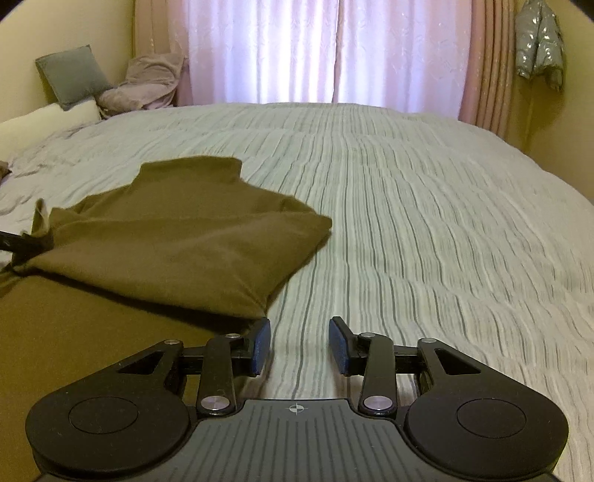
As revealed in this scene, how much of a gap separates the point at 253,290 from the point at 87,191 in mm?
402

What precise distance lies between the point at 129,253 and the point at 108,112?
4.974 ft

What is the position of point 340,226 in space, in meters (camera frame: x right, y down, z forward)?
(0.041, -0.029, 0.270)

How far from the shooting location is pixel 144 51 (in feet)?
4.317

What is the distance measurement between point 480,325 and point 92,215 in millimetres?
427

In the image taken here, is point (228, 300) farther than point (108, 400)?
Yes

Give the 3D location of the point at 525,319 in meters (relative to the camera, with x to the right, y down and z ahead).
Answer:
(0.185, 0.052, 0.165)

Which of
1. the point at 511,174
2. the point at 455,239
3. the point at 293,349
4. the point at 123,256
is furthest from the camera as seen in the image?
the point at 511,174

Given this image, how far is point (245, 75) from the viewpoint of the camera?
1436mm

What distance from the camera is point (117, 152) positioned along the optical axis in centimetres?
53.1

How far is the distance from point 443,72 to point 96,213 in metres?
1.826

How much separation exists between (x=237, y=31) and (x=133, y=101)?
0.760 m

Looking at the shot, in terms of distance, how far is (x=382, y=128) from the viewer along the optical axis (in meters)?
0.676

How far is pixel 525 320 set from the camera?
0.165 m

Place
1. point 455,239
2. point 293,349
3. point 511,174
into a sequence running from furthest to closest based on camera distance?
point 511,174 > point 455,239 > point 293,349

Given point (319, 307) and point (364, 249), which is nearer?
point (319, 307)

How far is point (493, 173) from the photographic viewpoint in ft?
1.482

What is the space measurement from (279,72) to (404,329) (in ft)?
5.644

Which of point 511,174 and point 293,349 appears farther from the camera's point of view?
point 511,174

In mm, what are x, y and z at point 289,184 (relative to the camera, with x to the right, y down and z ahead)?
(-13, -92, 350)

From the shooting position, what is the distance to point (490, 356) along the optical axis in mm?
140

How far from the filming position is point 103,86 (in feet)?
3.423

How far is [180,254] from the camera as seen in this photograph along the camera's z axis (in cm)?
20.1
